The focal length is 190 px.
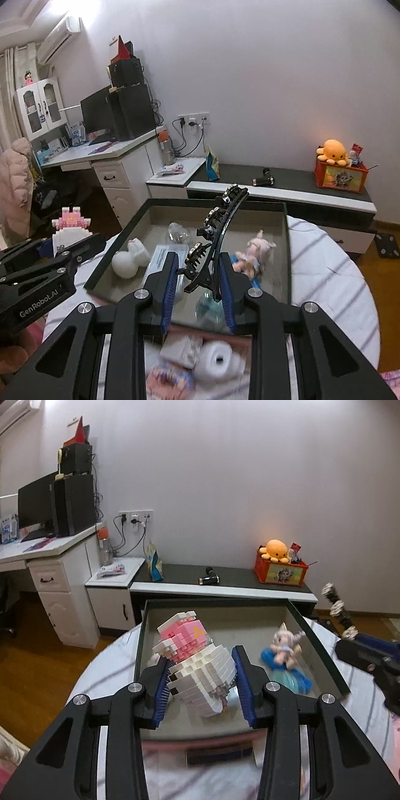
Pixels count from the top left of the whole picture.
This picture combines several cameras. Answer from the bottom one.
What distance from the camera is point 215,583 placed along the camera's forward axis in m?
1.12

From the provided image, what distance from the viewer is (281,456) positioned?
894 mm

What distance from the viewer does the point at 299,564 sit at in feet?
3.79

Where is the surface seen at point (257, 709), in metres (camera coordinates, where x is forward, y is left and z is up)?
(0.067, -0.024, -0.046)

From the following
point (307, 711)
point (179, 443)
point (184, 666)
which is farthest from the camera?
point (179, 443)

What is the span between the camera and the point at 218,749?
0.540ft

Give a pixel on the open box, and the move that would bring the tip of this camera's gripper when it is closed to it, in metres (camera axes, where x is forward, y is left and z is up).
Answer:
(311, 636), offset (0.148, -0.189, -0.025)

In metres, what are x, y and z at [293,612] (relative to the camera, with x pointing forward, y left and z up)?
(0.334, -0.182, -0.023)

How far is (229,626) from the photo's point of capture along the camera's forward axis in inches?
14.14

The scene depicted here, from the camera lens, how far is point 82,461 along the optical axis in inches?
29.13

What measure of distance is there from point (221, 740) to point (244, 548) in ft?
4.15

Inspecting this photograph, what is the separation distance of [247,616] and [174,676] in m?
0.30

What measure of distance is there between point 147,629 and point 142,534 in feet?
3.55

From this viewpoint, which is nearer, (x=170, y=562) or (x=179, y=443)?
(x=179, y=443)

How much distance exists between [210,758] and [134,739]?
0.17 metres

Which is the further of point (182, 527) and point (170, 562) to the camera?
point (170, 562)

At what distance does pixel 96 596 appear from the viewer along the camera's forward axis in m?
1.05

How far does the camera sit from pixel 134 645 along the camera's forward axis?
12.18 inches
